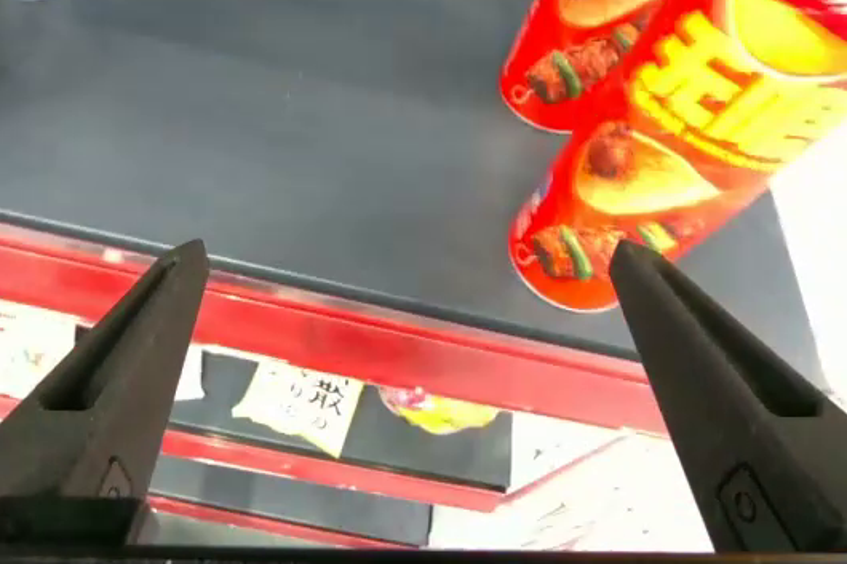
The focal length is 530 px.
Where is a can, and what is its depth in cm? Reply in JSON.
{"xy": [748, 67], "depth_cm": 14.1}
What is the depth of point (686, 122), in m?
0.16
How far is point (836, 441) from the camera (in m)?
0.07
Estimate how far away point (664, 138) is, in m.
0.17
